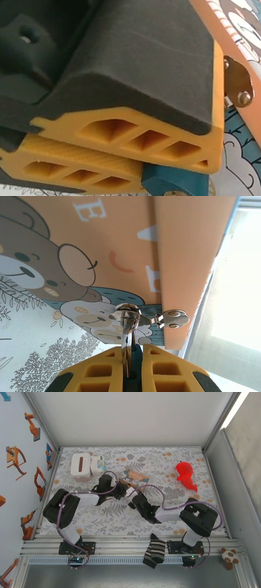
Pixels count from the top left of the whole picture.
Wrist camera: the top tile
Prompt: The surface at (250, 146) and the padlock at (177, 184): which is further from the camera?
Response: My answer is the surface at (250, 146).

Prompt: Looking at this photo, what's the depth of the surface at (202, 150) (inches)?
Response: Around 3.4 in.

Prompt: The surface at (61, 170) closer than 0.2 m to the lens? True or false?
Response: true

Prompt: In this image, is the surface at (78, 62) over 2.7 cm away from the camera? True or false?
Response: true

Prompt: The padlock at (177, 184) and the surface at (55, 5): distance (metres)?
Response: Just about 0.059 m.

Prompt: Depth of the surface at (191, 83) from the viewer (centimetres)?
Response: 7.3 cm or so.

